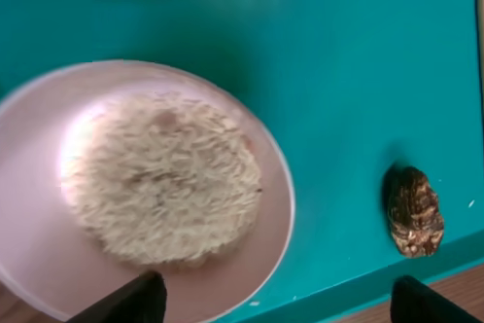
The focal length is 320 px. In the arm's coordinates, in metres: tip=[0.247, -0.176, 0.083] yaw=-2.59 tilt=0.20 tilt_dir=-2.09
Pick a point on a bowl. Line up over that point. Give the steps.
Bowl: at (40, 254)
Where the gripper would land: (253, 196)
Gap right in the picture: about -0.095 m
Gap up in the picture: about -0.015 m
Picture right, in the arm's axes = (cos(yaw), sin(yaw)) = (cos(-2.59), sin(-2.59)) = (-0.852, -0.524)
Picture up, in the arm's axes = (-sin(yaw), cos(yaw)) = (0.524, -0.852)
Move = gap right * picture right + gap up * picture up = -0.095 * (-0.852, -0.524) + (-0.015) * (0.524, -0.852) = (0.073, 0.063) m
Target = tip + move = (0.247, -0.176) + (0.073, 0.063) = (0.320, -0.113) m
Distance to move = sqrt(0.073^2 + 0.063^2) = 0.096 m
Lined up before the move (within 0.02 m)? 0.096 >= 0.02, so no
